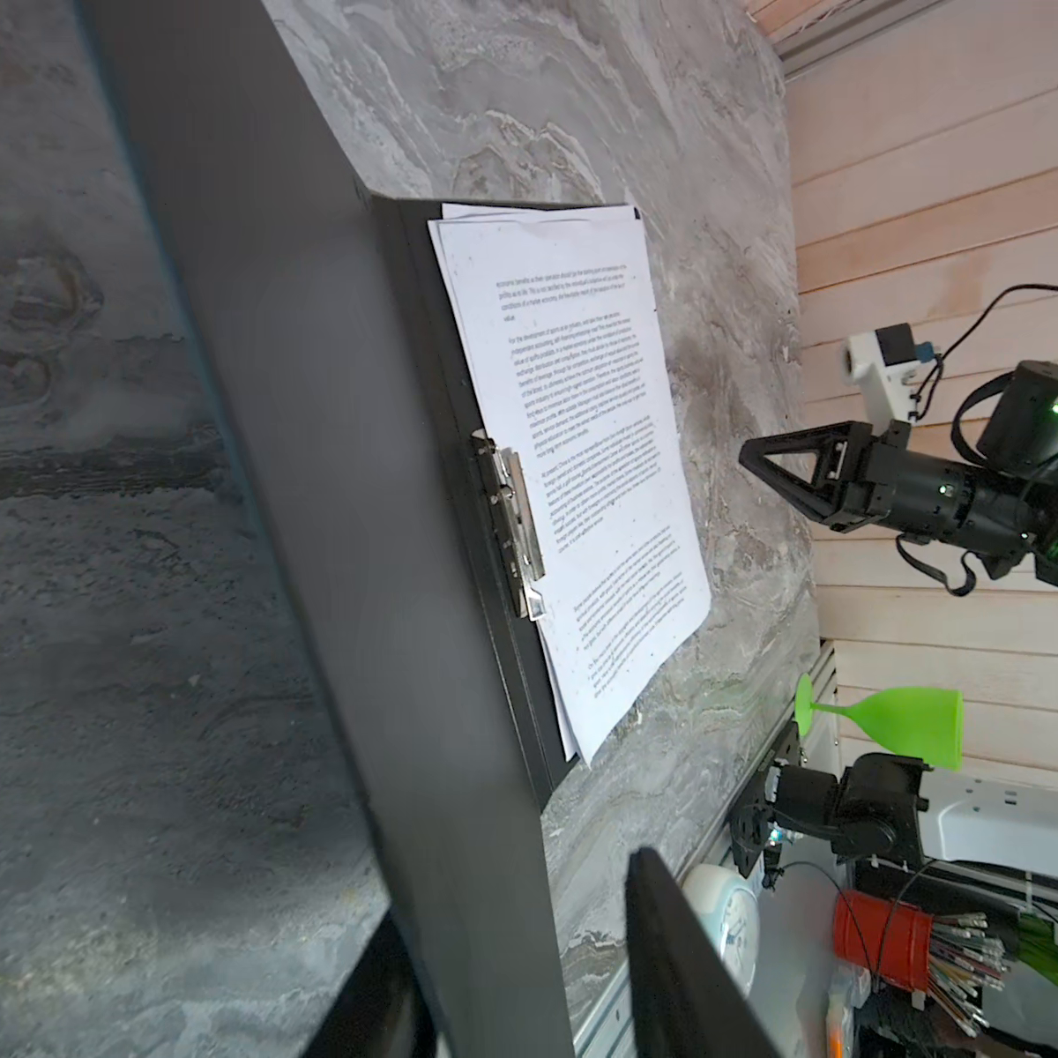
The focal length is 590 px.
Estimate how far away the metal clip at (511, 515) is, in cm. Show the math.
True span ≈ 9.5 cm
Edge pixels: (495, 445), (536, 619)
Apparent span = √((536 − 495)² + (619 − 445)²) = 179 px
Distance from the camera = focal length × true span ÷ apparent span = 590 × 9.5 ÷ 179 = 31.3 cm
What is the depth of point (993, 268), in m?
0.686
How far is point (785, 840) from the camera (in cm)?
69.0
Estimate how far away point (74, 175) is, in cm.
17.9
